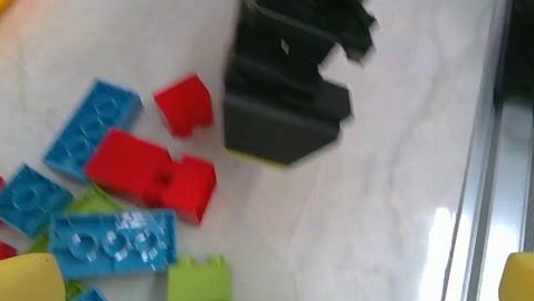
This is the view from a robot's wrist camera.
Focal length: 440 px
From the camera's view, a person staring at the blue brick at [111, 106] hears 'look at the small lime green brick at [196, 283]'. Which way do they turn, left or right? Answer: right
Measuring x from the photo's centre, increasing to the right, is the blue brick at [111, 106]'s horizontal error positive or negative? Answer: negative
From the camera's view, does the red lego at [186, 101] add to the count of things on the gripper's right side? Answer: no
